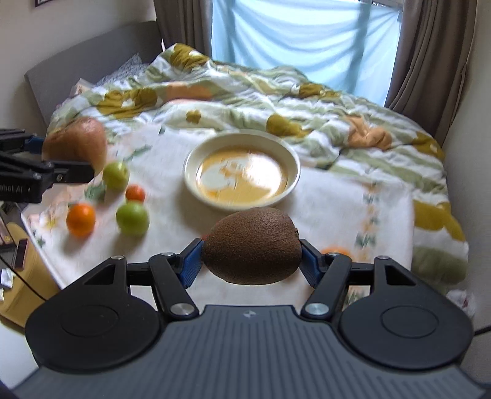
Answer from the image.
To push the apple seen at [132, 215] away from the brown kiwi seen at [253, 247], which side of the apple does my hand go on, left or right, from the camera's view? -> Right.
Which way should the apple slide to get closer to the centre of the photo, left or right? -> Right.
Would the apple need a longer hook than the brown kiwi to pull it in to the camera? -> Yes.
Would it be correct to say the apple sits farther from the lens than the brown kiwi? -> Yes.
